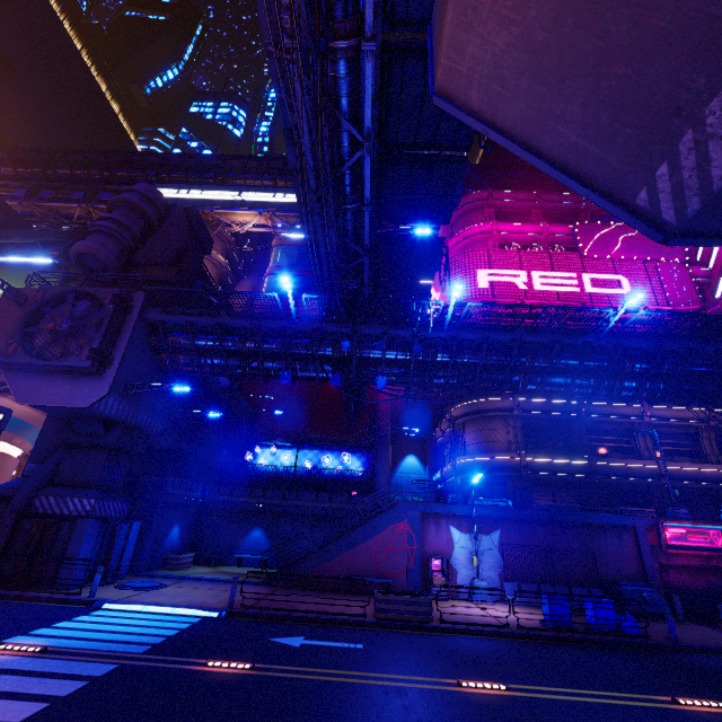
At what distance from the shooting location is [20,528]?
1594 centimetres

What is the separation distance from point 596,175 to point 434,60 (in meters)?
4.05

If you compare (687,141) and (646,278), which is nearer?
(687,141)

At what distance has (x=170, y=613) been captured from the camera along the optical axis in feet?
43.2

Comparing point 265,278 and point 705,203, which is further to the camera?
point 265,278

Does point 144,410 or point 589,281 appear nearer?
point 144,410

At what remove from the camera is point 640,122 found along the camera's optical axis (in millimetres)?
4883

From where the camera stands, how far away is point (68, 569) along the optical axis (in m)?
14.5

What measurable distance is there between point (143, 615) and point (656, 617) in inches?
894

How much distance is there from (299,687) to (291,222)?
48.6m

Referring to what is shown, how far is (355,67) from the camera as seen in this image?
9734 mm

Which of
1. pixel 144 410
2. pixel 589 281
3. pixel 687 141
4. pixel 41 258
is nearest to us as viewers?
pixel 687 141

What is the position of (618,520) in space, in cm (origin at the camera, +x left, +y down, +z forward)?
(-1456, 902, 2039)

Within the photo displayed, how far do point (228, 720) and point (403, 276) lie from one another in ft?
75.0

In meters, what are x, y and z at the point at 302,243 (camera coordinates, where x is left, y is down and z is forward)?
(7.55, -15.33, 46.94)

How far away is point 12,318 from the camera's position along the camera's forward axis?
17859mm

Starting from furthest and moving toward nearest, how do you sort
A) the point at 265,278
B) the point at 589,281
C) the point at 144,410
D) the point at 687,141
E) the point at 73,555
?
the point at 265,278, the point at 589,281, the point at 144,410, the point at 73,555, the point at 687,141

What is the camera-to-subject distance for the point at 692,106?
441 centimetres

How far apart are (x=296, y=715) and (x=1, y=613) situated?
12.0 meters

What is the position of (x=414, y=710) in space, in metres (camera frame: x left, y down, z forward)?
(-1.09, 7.13, 7.37)

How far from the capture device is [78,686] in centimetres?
740

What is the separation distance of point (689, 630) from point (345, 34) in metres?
25.2

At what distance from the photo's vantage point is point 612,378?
1908cm
